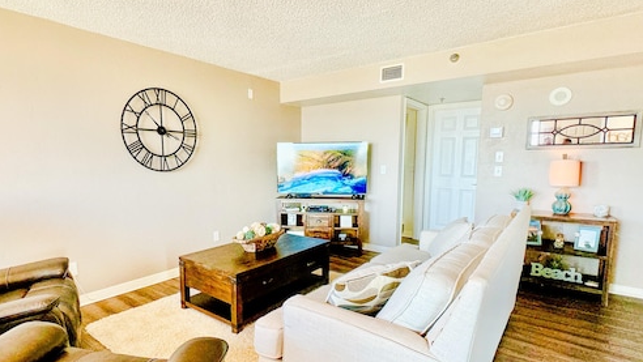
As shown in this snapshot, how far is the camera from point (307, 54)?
3644mm

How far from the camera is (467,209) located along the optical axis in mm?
5138

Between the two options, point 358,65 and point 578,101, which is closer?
point 578,101

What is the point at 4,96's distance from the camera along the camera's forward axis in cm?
236

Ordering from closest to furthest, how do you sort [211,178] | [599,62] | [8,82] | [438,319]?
[438,319] < [8,82] < [599,62] < [211,178]

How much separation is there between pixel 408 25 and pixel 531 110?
1.62 metres

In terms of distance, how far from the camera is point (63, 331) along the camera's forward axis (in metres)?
1.31

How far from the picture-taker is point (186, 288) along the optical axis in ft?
8.82

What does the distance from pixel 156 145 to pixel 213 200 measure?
0.95m

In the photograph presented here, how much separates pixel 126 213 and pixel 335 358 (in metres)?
2.68

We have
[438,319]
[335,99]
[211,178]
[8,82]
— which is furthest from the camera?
[335,99]

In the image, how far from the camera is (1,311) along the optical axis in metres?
1.42

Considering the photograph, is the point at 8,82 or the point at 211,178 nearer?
the point at 8,82

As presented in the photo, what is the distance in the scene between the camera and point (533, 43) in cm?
320

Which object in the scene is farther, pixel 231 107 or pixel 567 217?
pixel 231 107

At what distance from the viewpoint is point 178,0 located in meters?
2.38

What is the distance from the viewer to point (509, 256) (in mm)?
1865

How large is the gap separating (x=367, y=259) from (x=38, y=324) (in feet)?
11.6

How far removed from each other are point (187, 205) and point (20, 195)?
1513 millimetres

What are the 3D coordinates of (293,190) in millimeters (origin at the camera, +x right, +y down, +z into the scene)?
(-406, 135, 4635)

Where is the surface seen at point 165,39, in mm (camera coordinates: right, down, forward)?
(-1465, -1309, 3094)

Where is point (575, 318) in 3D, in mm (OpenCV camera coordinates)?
(2008, 1104, 2851)

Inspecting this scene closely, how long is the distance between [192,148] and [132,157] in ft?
2.22
